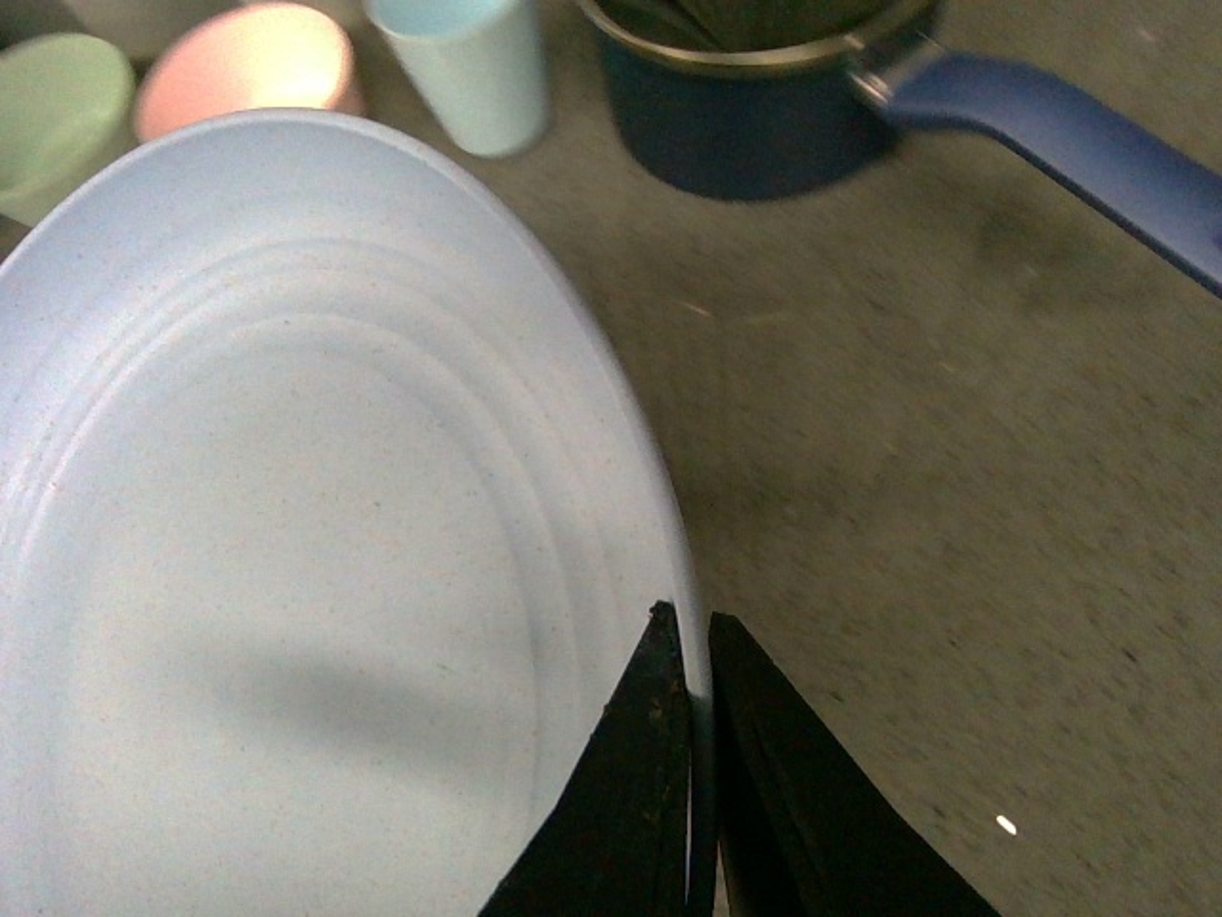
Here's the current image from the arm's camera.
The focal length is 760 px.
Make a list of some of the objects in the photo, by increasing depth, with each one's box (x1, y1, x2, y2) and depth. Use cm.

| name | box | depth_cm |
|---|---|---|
| blue saucepan | [579, 0, 1222, 296] | 30.5 |
| light blue cup | [365, 0, 550, 157] | 34.1 |
| pink cup | [134, 2, 365, 141] | 42.5 |
| green cup | [0, 34, 136, 225] | 45.0 |

